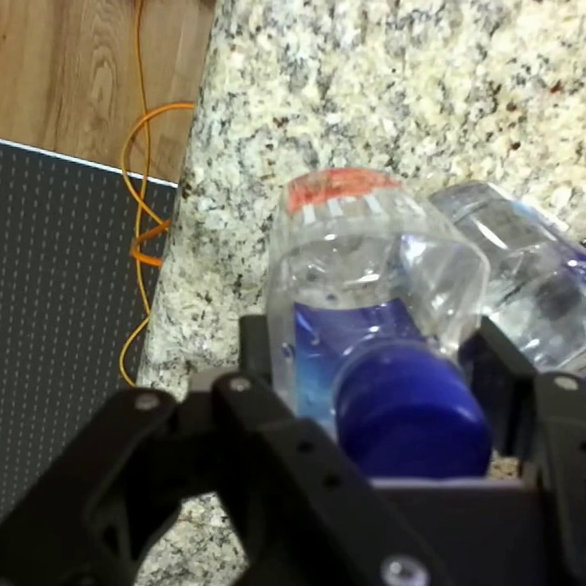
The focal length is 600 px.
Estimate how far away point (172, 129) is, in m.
1.153
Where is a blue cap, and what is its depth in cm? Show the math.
Pixel: (413, 432)
Edge pixels: (336, 410), (481, 410)
Size in pixels = 481 - 336 = 145 px
Physical size: about 3.0 cm
Depth = focal length * physical size / size in pixels = 600 * 3.0 / 145 = 12.4 cm
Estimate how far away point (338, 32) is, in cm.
28.9
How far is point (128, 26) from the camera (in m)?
1.075
